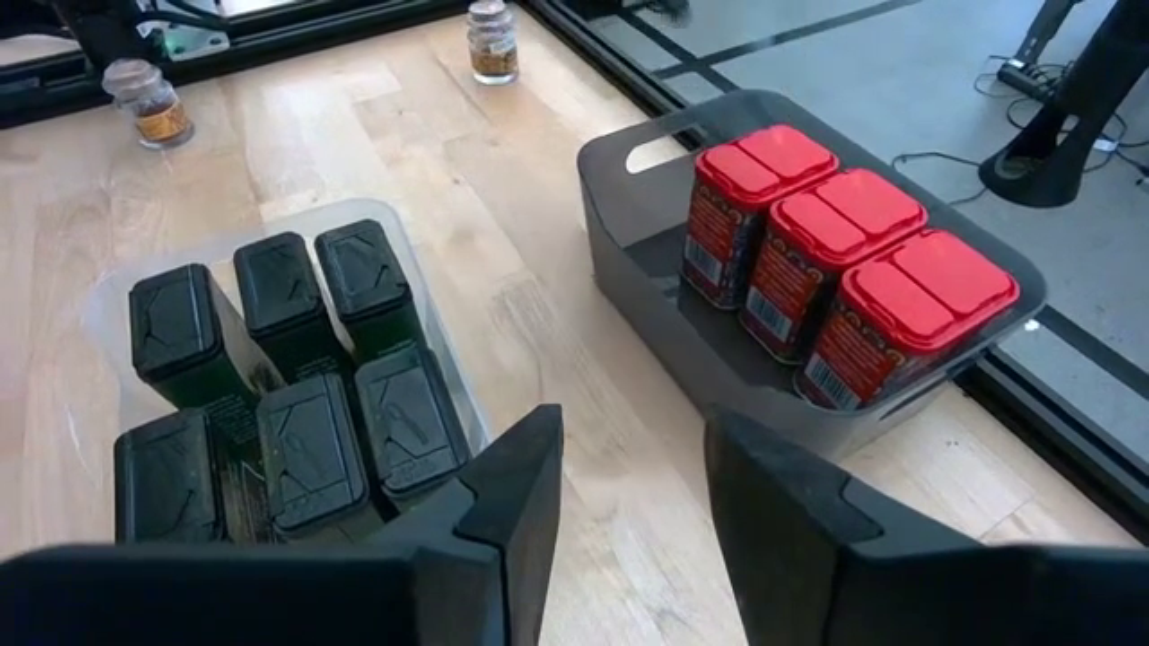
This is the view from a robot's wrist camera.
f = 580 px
**Question:** Can you tell how far the red-topped container @ x=835, y=223 is from the camera (centimetres)?
**Answer:** 26.5 centimetres.

**Question:** Measured side to side, is the dark tray larger than 40 centimetres? Answer yes or no.
**Answer:** No.

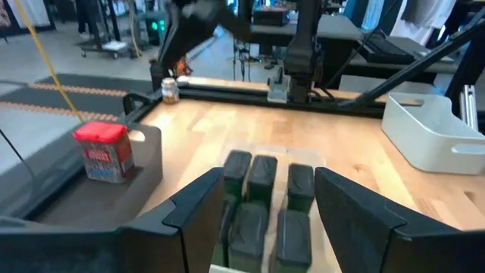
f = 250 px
**Question:** Can you tell how far the red-topped spice container is from the camera (centimetres)?
**Answer:** 35.3 centimetres.

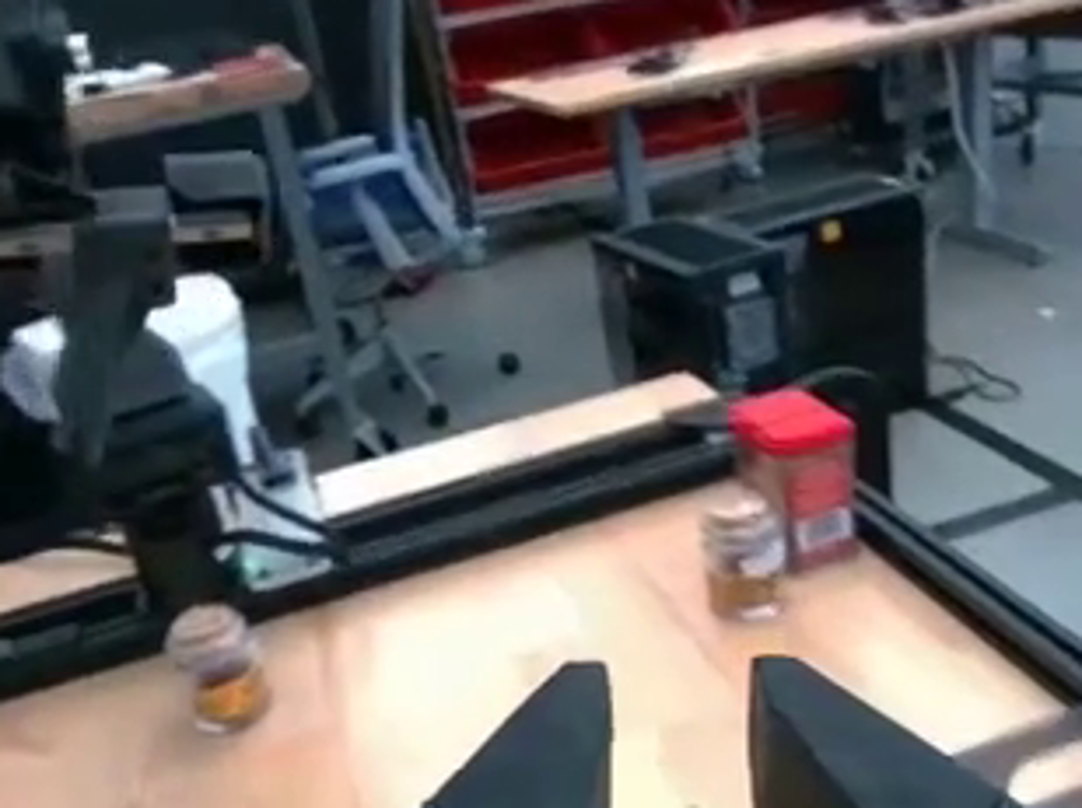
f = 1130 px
**Question:** Can you tell how far the jar @ x=215, y=645 is from the camera (centimetres)?
**Answer:** 56.0 centimetres.

